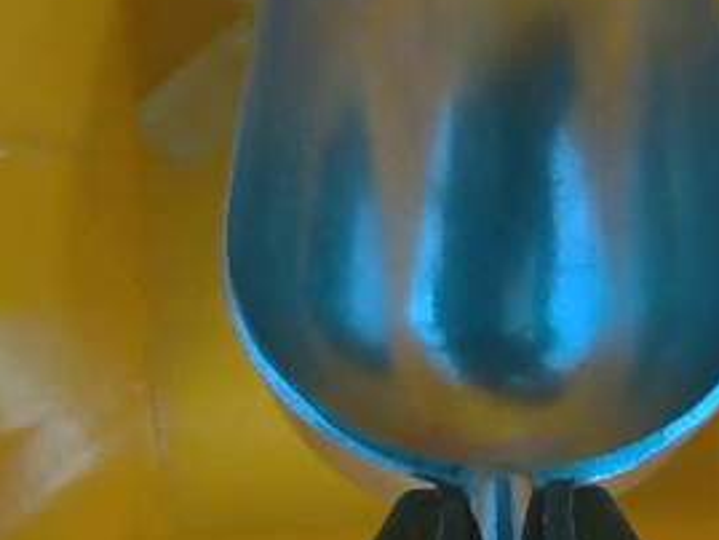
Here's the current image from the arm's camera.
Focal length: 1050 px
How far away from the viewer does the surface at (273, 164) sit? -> 5 in
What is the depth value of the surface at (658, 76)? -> 5 in
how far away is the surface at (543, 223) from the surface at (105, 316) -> 3 in
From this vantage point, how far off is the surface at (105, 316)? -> 7 in
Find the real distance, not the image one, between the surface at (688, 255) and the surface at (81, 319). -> 4 in
